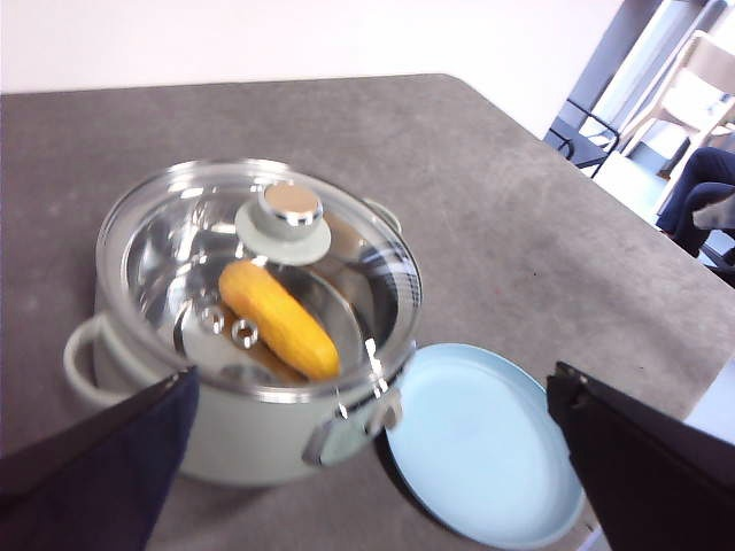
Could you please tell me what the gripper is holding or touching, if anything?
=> The gripper doesn't appear to be holding anything, as its dark fingers are wide apart.
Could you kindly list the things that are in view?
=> In view are a pot with a glass lid, an elongated yellow-orange item, a light blue plate, a table, two dark gripper fingers, chairs and part of a person.
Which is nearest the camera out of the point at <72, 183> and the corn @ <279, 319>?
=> The corn @ <279, 319>.
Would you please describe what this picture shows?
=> A light-coloured pot with a clear glass lid and a yellow-orange, elongated item visible through it stands on a grey-brown table beside a light blue plate, with dark gripper fingers in the foreground and chairs and part of a seated person in the background.
